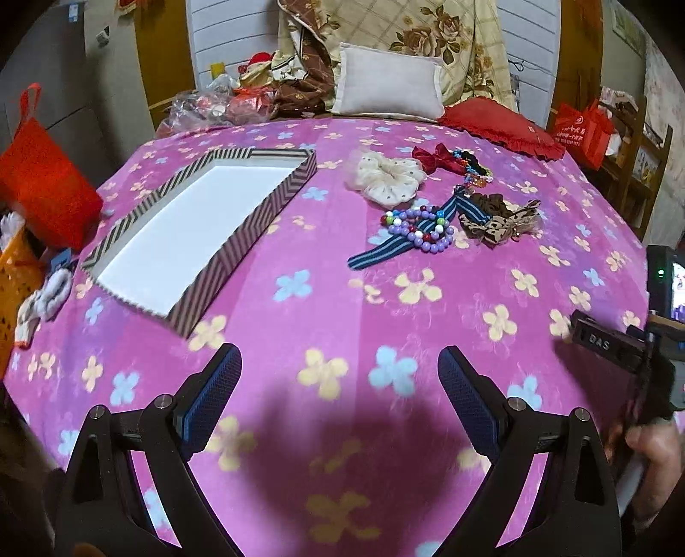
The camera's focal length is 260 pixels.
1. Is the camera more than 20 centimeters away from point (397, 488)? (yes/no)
no
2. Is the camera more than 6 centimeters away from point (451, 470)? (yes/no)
yes
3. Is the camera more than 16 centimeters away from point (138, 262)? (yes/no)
yes
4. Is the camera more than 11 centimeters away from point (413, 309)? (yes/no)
yes
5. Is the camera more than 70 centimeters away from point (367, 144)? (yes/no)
no
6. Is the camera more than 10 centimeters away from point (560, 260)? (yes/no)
yes
